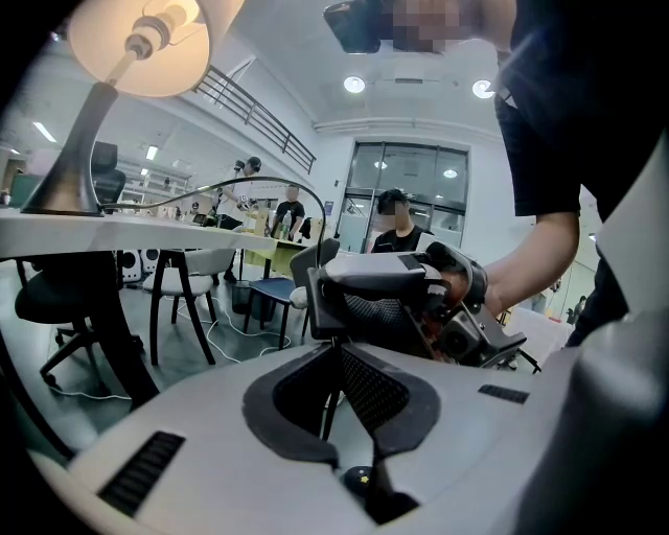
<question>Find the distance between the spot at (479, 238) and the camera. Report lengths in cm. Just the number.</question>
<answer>304</answer>
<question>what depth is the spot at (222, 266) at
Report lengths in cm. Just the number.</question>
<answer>73</answer>
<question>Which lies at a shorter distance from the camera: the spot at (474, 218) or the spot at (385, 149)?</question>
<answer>spot at (474, 218)</answer>
